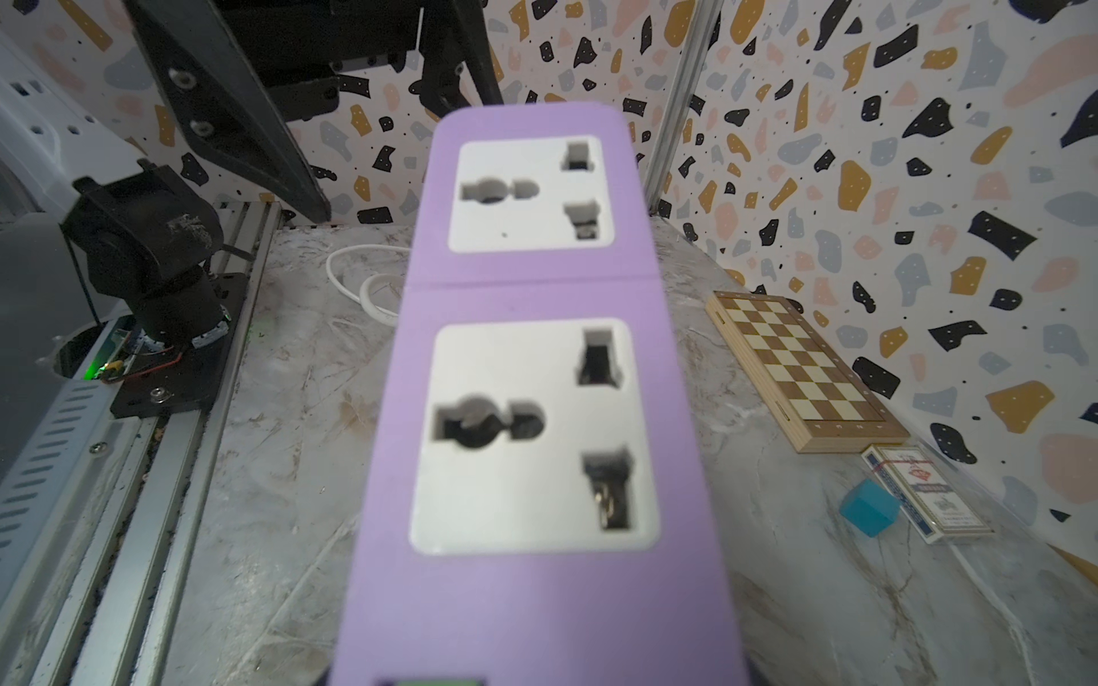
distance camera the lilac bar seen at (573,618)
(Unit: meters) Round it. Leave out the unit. 0.04
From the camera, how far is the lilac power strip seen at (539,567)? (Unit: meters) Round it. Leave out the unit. 0.05
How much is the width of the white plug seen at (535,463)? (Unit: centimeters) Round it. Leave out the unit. 3
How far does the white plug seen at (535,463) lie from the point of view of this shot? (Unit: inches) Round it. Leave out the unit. 2
